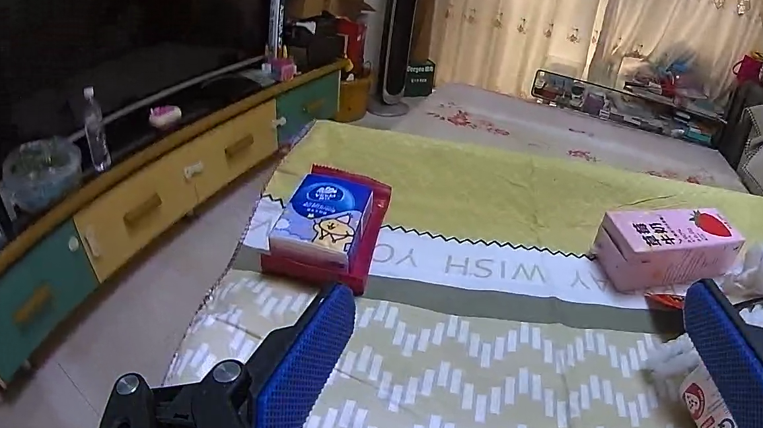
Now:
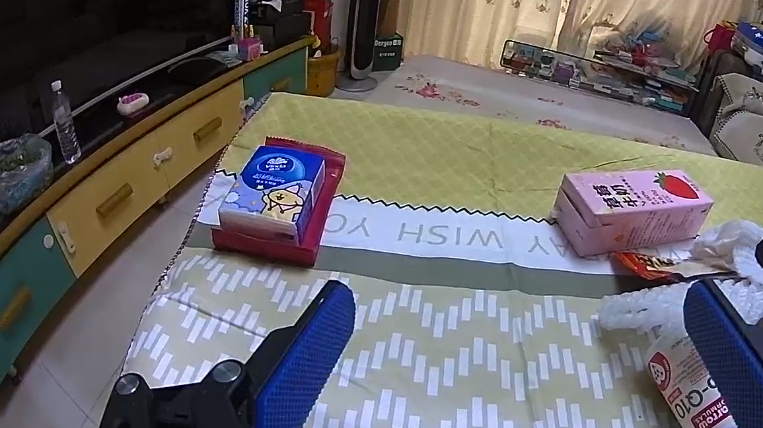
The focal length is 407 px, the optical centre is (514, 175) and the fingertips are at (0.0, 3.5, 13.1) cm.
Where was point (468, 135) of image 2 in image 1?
[508, 170]
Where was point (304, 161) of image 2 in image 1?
[353, 191]
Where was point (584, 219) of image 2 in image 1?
[624, 256]
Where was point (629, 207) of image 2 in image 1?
[666, 245]
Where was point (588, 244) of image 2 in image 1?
[627, 280]
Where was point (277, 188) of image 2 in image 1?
[327, 218]
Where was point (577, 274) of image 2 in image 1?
[616, 309]
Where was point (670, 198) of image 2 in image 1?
[704, 236]
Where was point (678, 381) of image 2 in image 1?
[711, 410]
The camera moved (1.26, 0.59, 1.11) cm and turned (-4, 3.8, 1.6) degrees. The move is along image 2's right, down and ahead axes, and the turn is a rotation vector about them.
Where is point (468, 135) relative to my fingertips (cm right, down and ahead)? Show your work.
In image 1: (508, 170)
Lens distortion: too large to triangulate
Estimated depth: about 34.4 cm
Right of the camera = (x - centre x) * depth / focal length = (468 - 514) * 34.4 / 407 = -3.9 cm
Down from the camera = (y - centre y) * depth / focal length = (135 - 175) * 34.4 / 407 = -3.4 cm
From the fingertips = (right, down, depth) - fingertips = (-3.9, -3.4, 34.4) - (0.0, 3.5, 13.1) = (-3.9, -6.9, 21.3) cm
Between the fingers? no
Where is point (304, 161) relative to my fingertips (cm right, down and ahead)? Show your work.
In image 1: (353, 191)
Lens distortion: too large to triangulate
Estimated depth: about 24.6 cm
Right of the camera: about -14.0 cm
Down from the camera: about -0.9 cm
From the fingertips = (right, down, depth) - fingertips = (-14.0, -0.9, 24.6) - (0.0, 3.5, 13.1) = (-14.0, -4.4, 11.5) cm
Between the fingers? no
